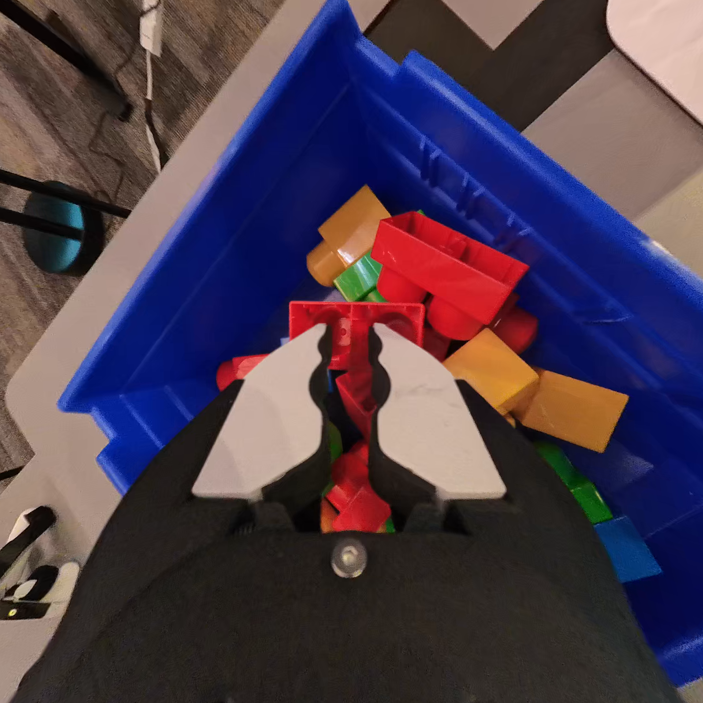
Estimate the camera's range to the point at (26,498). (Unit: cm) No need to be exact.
Roughly 46 cm from the viewpoint.
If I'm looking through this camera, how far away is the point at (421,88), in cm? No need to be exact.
That's 10 cm.
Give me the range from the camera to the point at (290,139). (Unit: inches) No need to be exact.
Roughly 5 in.
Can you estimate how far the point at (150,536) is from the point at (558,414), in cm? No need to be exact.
That's roughly 17 cm.
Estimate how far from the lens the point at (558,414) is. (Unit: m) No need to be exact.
0.15 m or so.
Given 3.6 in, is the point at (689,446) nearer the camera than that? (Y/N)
N
